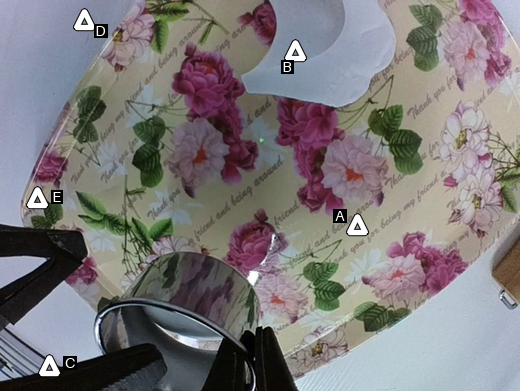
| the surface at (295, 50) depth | 0.110 m |
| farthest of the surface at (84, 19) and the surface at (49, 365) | the surface at (49, 365) |
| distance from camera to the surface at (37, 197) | 0.151 m |
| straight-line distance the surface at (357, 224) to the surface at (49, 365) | 0.363 m |
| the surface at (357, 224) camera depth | 0.133 m |
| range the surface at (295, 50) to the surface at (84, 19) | 0.125 m |
